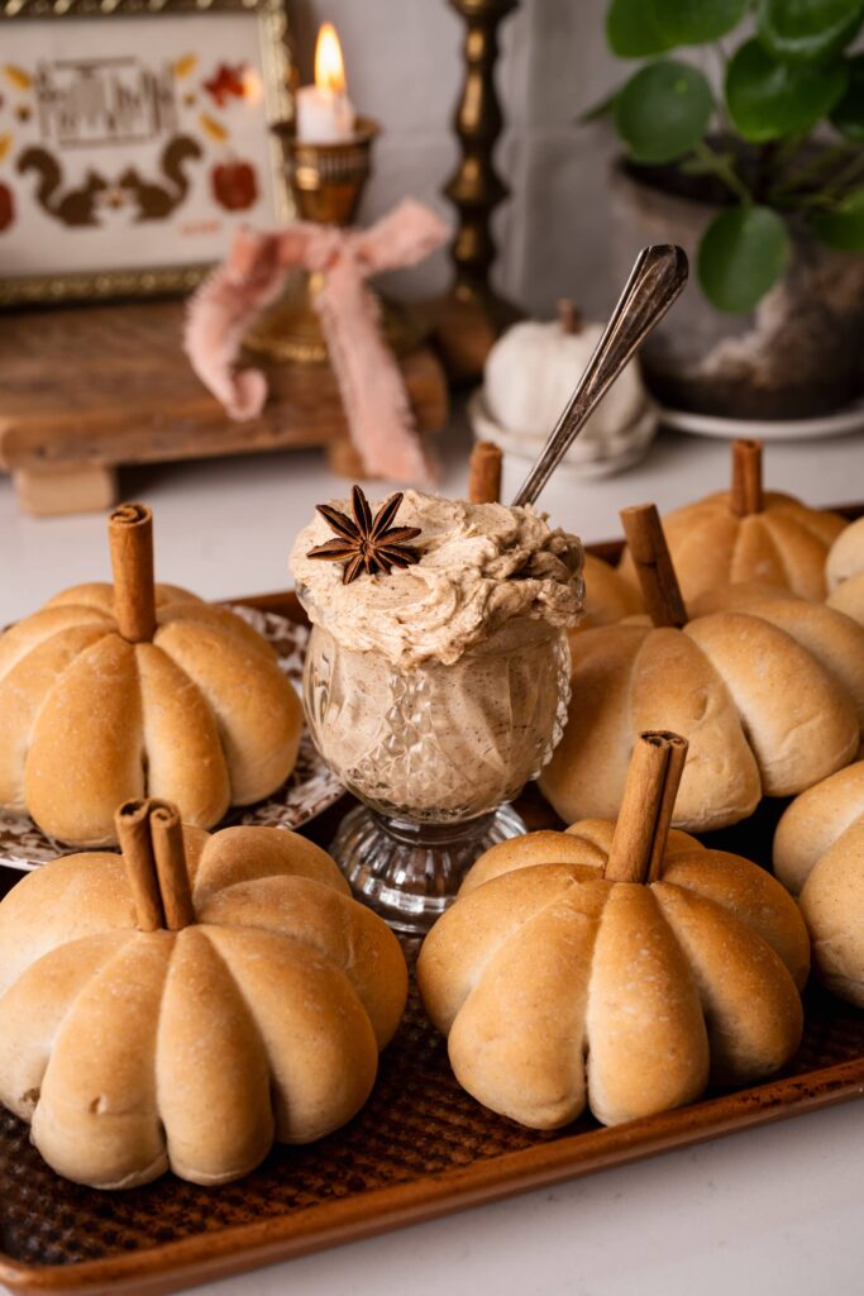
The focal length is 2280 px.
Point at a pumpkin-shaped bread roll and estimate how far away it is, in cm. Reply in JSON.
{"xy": [615, 965], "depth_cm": 55.4}
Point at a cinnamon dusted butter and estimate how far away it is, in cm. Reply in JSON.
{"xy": [445, 581], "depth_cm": 57.4}
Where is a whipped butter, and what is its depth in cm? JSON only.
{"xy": [442, 660], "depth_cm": 57.3}
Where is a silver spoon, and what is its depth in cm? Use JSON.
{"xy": [611, 353], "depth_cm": 64.6}
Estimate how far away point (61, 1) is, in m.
0.947
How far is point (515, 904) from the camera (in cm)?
57.2
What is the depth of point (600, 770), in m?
0.638
